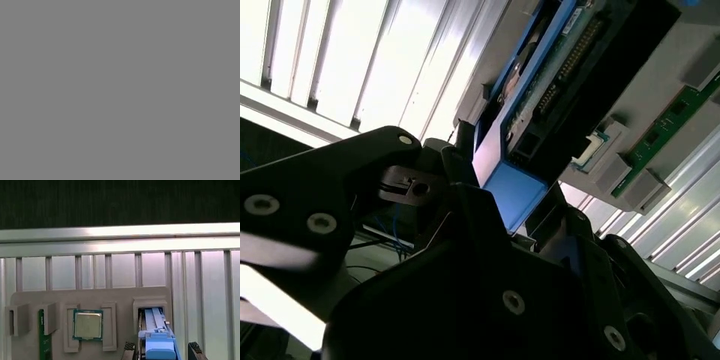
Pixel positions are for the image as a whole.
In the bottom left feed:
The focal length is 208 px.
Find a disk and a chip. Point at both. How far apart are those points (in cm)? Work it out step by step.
Disk: pixel (160, 356), depth ≈ 11.5 cm
Chip: pixel (88, 324), depth ≈ 25.1 cm
Offset across the image ≈ 8.4 cm
Depth offset = 25.1 − 11.5 = 13.6 cm
Total distance = √(offset across the image² + depth offset²) = √(8.4² + 13.6²) = 16.0 cm
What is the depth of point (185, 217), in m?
1.06
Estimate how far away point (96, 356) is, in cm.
26.2
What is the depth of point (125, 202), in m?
1.06
